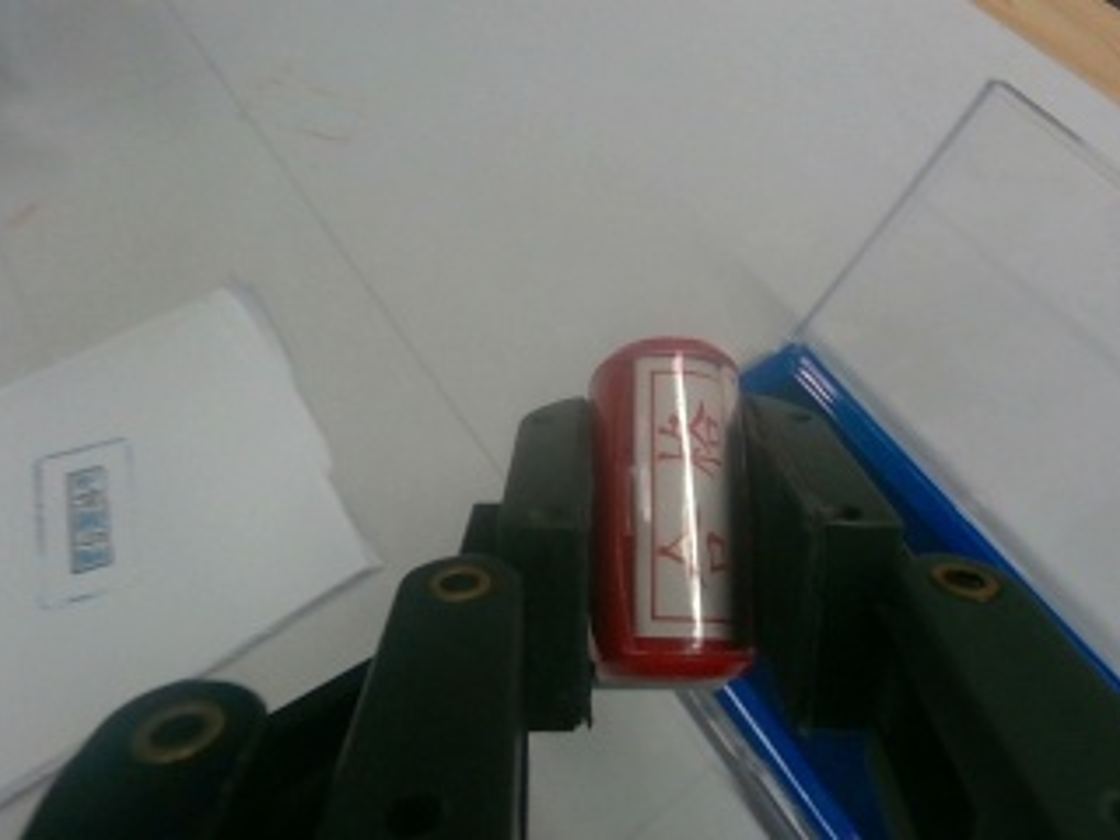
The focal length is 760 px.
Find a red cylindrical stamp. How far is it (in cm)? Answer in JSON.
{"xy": [663, 393], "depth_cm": 9.4}
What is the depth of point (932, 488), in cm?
20.1
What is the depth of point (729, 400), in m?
0.10
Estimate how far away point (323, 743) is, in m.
0.07
